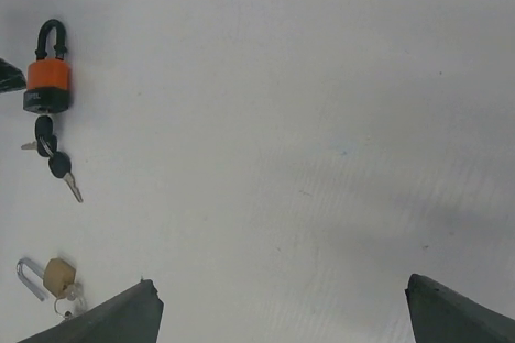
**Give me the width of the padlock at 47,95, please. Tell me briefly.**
Around 1.4 inches, I'd say.

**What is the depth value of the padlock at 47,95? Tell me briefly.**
14.4 inches.

